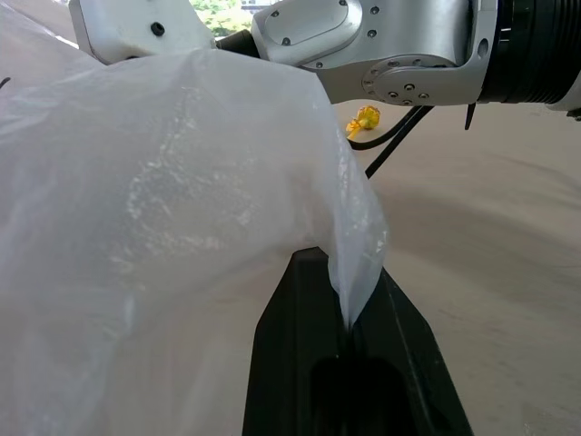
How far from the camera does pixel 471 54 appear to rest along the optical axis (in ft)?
0.520

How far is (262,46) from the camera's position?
17.7 cm

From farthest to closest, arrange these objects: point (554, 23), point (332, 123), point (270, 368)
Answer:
point (554, 23)
point (332, 123)
point (270, 368)

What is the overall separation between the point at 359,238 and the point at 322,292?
0.014m

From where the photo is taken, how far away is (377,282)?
0.068 metres

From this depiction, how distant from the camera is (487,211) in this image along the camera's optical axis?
264 mm

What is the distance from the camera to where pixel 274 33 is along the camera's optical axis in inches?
6.84

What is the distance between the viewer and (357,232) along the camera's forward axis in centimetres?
7.3

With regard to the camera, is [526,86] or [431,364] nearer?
[431,364]

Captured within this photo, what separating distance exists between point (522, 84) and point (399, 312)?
155 millimetres

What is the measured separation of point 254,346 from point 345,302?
0.059 ft

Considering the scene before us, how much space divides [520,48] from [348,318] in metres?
0.158

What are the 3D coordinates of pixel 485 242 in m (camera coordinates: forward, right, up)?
(0.238, 0.130, -0.016)

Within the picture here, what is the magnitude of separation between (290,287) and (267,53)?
0.144m

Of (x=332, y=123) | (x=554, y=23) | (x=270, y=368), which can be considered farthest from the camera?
(x=554, y=23)

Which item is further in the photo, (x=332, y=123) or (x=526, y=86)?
(x=526, y=86)

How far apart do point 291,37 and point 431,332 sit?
156 millimetres

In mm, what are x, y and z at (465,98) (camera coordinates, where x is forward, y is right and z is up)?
(180, 88, 61)

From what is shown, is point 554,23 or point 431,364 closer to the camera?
point 431,364

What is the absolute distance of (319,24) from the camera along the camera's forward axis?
0.556 feet

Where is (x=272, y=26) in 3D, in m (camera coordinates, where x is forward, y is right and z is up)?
(0.174, -0.008, 0.094)

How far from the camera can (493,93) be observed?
0.566 ft

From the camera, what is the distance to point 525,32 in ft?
0.500
